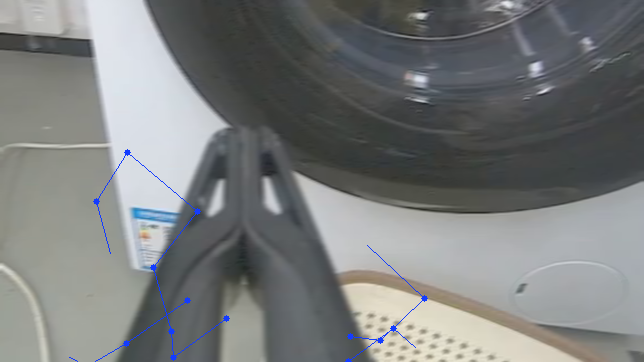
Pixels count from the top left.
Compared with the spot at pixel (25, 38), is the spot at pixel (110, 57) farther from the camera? No.
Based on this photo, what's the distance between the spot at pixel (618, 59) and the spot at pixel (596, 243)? I'd say 23.3cm.
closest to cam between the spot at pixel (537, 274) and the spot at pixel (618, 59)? The spot at pixel (618, 59) sits closer.
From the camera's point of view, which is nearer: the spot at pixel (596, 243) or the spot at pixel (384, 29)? The spot at pixel (384, 29) sits closer.
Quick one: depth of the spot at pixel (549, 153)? Approximately 45.6cm.
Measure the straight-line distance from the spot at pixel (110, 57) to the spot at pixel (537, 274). That's roughly 49.8cm.
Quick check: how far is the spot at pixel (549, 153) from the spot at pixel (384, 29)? Estimated: 16.6cm.
